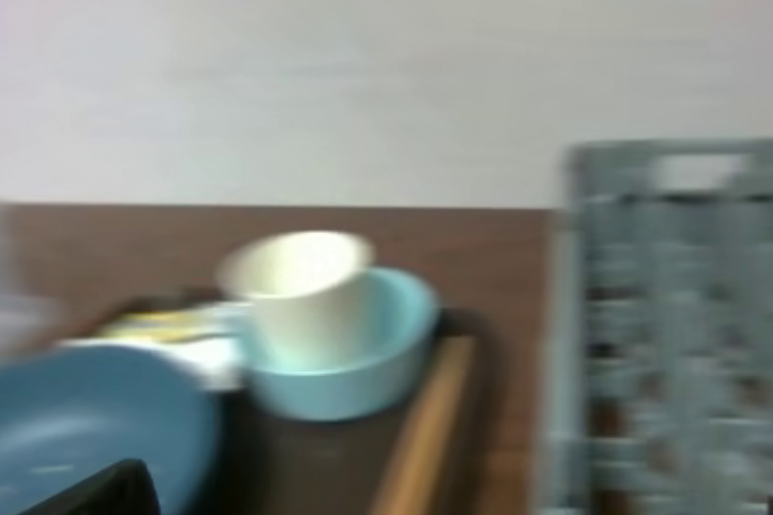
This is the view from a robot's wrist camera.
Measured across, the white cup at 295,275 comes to 2.9 inches.
